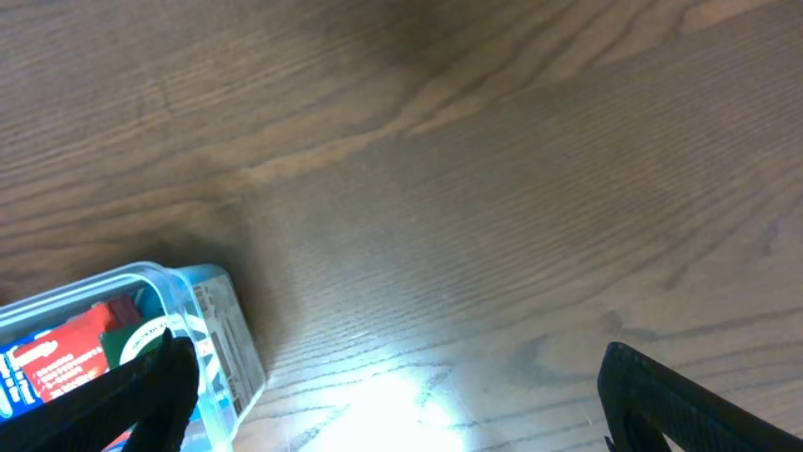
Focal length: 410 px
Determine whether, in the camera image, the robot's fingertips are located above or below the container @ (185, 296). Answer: Below
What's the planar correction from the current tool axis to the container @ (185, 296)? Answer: Left: 13.2 centimeters and down: 7.4 centimeters
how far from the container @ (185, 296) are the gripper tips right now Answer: Approximately 20.4 centimeters
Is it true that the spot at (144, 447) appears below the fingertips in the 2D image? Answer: Yes
